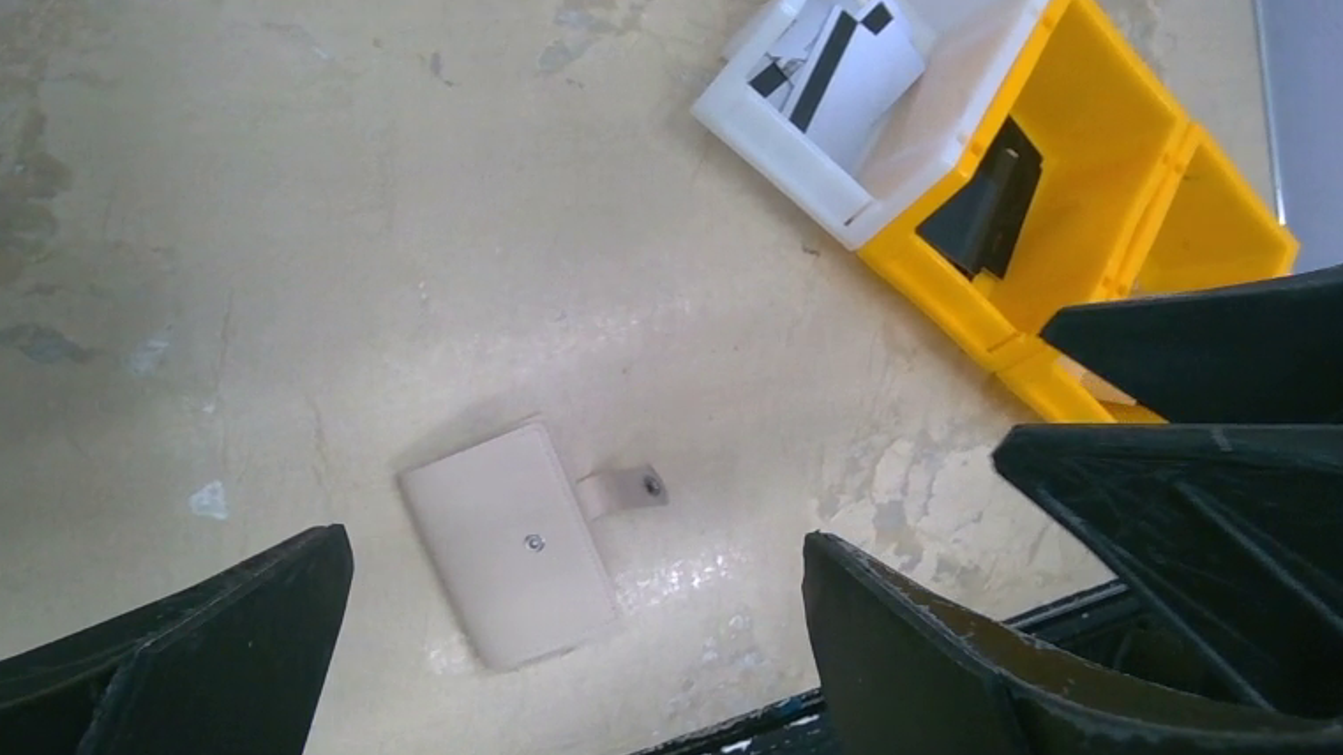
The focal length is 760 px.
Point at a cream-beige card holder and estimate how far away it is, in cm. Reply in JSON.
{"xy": [495, 507], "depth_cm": 35.8}
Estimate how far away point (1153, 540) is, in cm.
16.6
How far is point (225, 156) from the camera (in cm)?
34.1
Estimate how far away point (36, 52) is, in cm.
31.7
